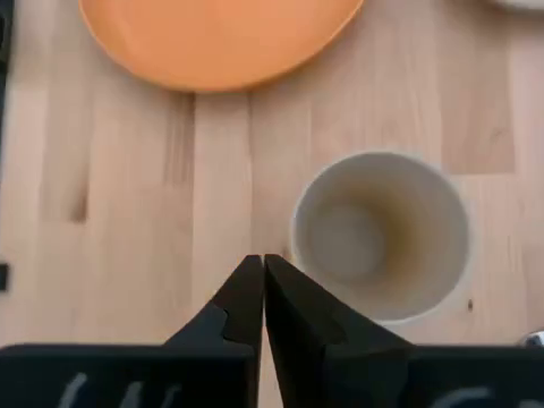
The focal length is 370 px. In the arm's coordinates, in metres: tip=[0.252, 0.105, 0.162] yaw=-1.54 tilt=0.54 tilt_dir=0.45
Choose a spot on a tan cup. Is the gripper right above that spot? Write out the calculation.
Tan cup: at (380, 228)
Where the gripper would land: (292, 259)
Offset right in the picture ≈ 0.060 m
Offset up in the picture ≈ 0.022 m
Picture right, in the arm's axes = (cos(yaw), sin(yaw)) = (cos(-1.54), sin(-1.54)) = (0.031, -1.000)
Picture up, in the arm's axes = (-sin(yaw), cos(yaw)) = (1.000, 0.031)
Move = offset right × picture right + offset up × picture up = 0.060 × (0.031, -1.000) + 0.022 × (1.000, 0.031) = (0.024, -0.059) m
Goal = tip + move = (0.252, 0.105) + (0.024, -0.059) = (0.276, 0.046) m
Distance to move = √(0.024² + (-0.059)²) = 0.064 m
Lined up (within 0.02 m)? 0.064 ≥ 0.02, so no
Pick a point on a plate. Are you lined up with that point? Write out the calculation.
Plate: at (204, 45)
Where the gripper would land: (292, 259)
Offset right in the picture ≈ -0.063 m
Offset up in the picture ≈ 0.166 m
Picture right, in the arm's axes = (cos(yaw), sin(yaw)) = (cos(-1.54), sin(-1.54)) = (0.031, -1.000)
Picture up, in the arm's axes = (-sin(yaw), cos(yaw)) = (1.000, 0.031)
Move = offset right × picture right + offset up × picture up = -0.063 × (0.031, -1.000) + 0.166 × (1.000, 0.031) = (0.164, 0.068) m
Goal = tip + move = (0.252, 0.105) + (0.164, 0.068) = (0.416, 0.173) m
Distance to move = √(0.164² + 0.068²) = 0.178 m
Lined up (within 0.02 m)? 0.178 ≥ 0.02, so no
